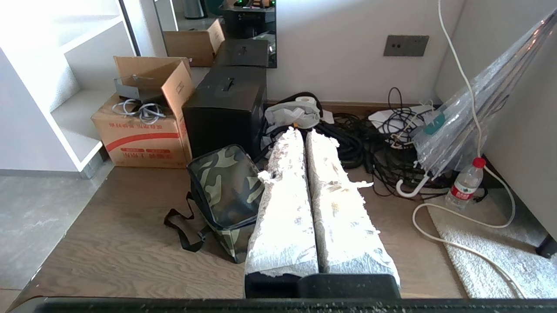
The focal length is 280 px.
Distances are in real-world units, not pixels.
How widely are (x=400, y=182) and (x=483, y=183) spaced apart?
343 mm

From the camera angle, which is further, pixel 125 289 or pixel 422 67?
pixel 422 67

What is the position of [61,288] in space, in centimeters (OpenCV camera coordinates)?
(-59.7, 35.5, 76.3)

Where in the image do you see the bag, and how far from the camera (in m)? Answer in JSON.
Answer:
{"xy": [226, 191], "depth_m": 0.800}

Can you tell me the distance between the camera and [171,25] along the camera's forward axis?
1199 mm

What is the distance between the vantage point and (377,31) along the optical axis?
46.58 inches

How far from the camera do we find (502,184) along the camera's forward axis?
0.993 metres

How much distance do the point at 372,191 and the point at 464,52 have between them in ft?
2.225

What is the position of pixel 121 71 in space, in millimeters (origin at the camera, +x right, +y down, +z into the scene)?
(-640, -351, 1129)

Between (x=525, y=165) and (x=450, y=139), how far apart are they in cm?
22.1

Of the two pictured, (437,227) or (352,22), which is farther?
(352,22)

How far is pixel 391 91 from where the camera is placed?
135.9 centimetres

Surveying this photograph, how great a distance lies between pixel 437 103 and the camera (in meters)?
1.368

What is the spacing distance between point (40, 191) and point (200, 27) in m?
0.897

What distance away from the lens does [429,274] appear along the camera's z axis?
31.25 inches

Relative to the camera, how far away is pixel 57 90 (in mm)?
1255

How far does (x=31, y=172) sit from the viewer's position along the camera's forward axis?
1.084 metres
